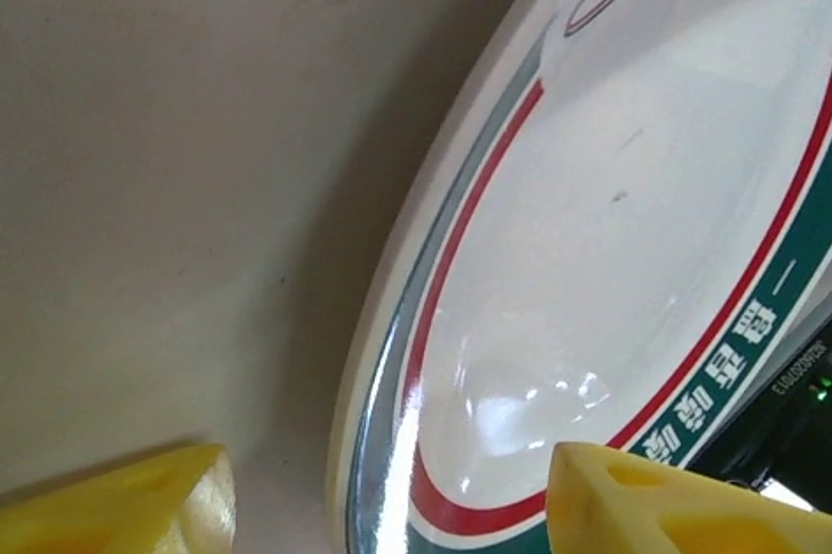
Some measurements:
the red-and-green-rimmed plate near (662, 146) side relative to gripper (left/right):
right
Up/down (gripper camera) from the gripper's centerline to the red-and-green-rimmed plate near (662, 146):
up
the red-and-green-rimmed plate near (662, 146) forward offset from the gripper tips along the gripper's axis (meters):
0.056
